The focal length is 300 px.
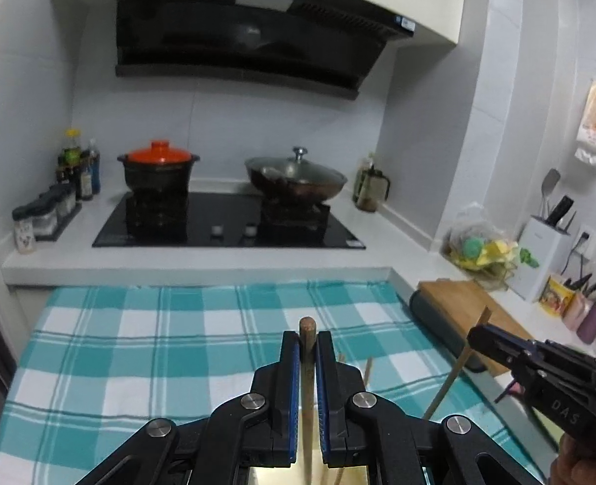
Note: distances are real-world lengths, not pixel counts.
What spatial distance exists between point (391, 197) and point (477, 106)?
1.686 feet

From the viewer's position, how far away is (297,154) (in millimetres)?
923

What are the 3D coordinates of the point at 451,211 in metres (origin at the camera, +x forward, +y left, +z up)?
(0.904, -0.501, 0.107)

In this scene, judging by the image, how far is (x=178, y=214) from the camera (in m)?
0.826

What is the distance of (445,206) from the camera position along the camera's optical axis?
0.893 m

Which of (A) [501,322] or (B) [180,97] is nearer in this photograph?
(A) [501,322]

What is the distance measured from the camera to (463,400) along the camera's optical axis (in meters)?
0.463

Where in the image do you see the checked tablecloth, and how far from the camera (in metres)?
(134, 371), 0.417 metres

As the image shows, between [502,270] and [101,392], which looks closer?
[101,392]

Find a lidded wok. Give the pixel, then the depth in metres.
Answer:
(297, 178), 0.824 metres

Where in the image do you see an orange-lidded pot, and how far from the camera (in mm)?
[159,171], 739 mm

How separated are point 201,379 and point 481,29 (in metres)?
1.180

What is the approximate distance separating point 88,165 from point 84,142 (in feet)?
0.450

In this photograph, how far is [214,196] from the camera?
3.485 ft

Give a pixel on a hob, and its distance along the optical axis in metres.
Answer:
(228, 227), 0.838 metres

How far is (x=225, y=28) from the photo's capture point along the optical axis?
750 millimetres

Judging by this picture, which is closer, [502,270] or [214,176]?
[502,270]

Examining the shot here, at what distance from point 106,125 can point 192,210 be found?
0.502 meters

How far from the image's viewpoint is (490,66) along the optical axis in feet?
2.308

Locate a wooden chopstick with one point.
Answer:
(307,410)

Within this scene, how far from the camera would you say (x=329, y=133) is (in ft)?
3.896

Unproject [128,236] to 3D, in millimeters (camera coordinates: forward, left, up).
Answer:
(691, 432, 20)
